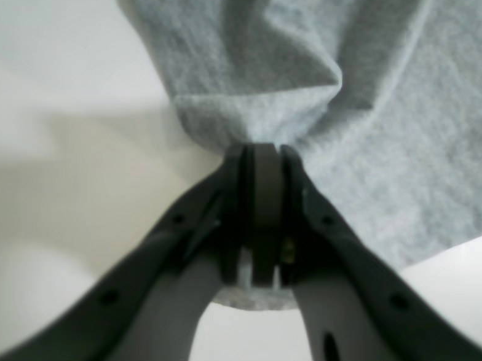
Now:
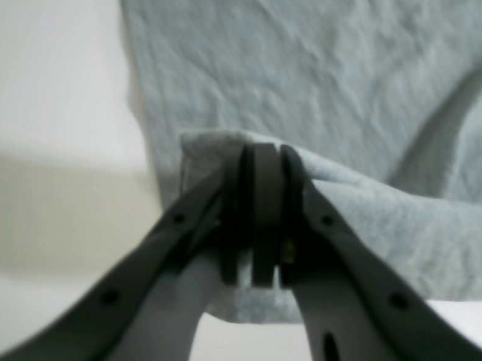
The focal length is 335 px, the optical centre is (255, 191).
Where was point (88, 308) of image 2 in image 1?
on the gripper
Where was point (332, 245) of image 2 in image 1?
on the gripper
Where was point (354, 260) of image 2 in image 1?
on the gripper
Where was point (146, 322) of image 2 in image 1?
on the gripper
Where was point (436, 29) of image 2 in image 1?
out of view
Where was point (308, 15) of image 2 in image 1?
out of view
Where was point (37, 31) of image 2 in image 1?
out of view
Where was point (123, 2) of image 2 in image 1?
out of view
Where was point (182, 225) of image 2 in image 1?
on the gripper
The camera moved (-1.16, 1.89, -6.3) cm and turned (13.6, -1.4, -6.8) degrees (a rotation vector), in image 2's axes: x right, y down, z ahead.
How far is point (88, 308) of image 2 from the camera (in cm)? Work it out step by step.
Match in image 1: it moves with the camera, so can't triangulate
Estimated depth ≈ 6.0 cm
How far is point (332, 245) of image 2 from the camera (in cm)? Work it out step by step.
Match in image 1: it moves with the camera, so can't triangulate
Estimated depth ≈ 7.7 cm
